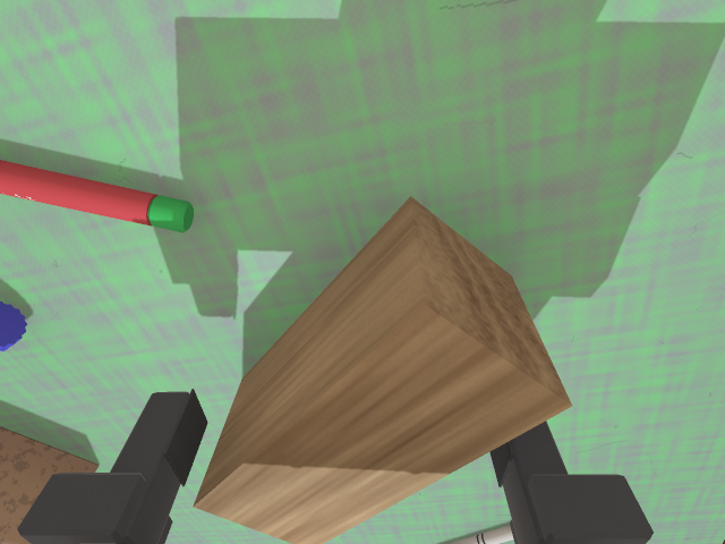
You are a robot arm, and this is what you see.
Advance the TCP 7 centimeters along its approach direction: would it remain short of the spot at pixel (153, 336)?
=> No
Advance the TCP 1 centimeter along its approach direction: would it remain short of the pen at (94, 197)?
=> Yes
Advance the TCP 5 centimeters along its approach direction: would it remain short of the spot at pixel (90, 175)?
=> No
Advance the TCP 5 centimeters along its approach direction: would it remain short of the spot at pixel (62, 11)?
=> No
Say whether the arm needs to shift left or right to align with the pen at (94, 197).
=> Going by the photo, left.
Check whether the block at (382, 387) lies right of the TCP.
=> Yes
